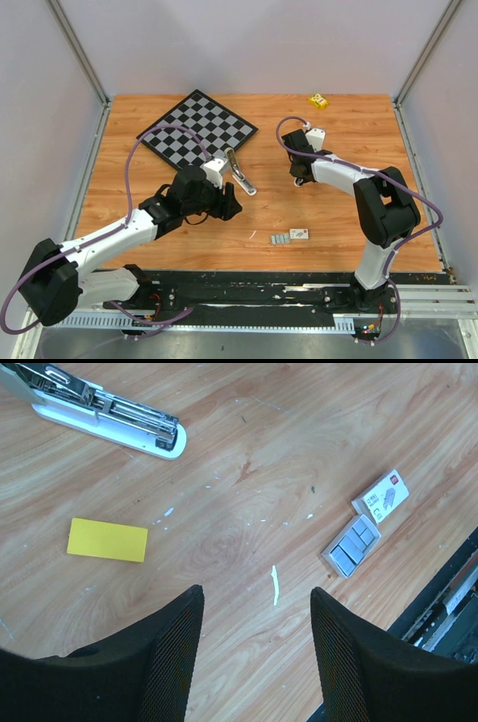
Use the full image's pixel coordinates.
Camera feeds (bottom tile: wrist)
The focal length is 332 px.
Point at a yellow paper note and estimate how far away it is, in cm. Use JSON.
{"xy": [108, 539], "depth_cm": 23.0}
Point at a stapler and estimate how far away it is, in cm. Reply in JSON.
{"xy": [110, 417], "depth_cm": 22.6}
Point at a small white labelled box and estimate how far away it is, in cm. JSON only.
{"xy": [382, 496], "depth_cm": 31.5}
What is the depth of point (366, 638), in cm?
8.6
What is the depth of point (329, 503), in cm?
31.3
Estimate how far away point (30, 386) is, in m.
0.20
